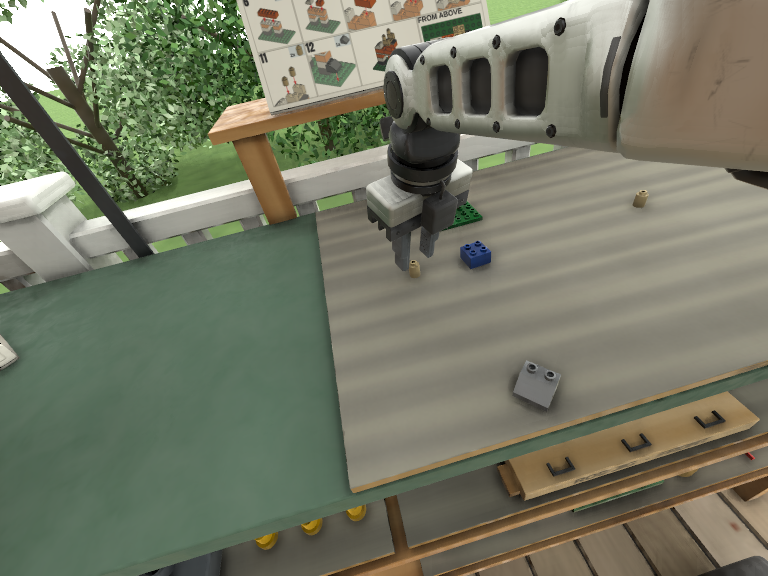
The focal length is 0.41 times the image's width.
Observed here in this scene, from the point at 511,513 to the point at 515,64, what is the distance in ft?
1.81

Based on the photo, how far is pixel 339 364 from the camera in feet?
1.25

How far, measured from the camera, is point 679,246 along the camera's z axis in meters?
0.43

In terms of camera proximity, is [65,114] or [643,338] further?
[65,114]

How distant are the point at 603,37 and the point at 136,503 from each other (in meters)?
0.47

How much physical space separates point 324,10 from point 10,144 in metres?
5.95

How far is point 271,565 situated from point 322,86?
30.17 inches

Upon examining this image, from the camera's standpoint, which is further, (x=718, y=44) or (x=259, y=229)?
(x=259, y=229)

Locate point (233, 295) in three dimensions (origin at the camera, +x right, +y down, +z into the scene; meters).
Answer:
(-0.243, 0.012, 0.536)

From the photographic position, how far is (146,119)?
4.05 meters

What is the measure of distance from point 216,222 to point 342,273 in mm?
371

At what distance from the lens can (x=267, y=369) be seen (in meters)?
0.41

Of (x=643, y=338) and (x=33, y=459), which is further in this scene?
(x=33, y=459)

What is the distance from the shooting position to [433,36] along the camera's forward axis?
23.12 inches

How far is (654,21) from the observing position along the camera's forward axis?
103 millimetres

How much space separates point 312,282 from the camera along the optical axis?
1.726ft

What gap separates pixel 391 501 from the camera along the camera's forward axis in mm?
527

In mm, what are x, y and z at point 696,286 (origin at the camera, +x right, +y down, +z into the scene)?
(357, -2, 378)

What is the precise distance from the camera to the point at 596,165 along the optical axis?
0.63m

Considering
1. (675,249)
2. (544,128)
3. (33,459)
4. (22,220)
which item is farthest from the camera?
(22,220)

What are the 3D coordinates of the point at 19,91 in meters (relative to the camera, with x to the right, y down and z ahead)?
(-0.546, -0.294, 0.496)

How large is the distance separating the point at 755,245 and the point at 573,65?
18.73 inches

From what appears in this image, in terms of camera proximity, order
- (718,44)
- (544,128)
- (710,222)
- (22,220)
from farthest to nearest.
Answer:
(22,220)
(710,222)
(544,128)
(718,44)
